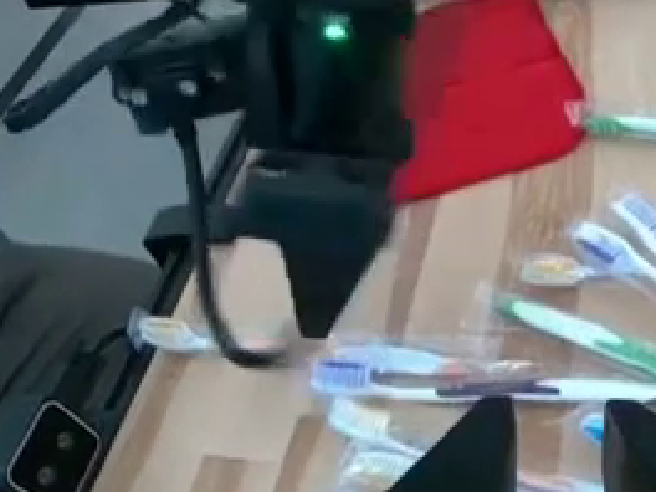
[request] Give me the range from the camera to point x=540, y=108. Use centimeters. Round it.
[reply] 50
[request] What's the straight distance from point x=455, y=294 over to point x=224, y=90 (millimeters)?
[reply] 169
